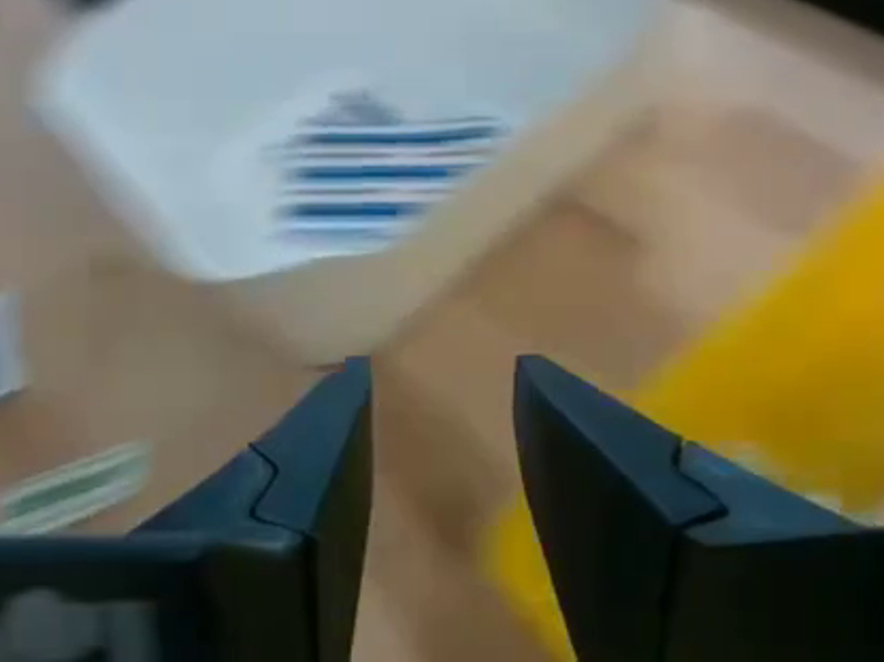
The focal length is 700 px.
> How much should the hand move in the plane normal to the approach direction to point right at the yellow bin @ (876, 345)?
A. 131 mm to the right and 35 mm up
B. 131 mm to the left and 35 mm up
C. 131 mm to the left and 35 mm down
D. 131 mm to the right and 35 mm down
D
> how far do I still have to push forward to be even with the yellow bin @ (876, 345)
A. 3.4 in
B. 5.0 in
A
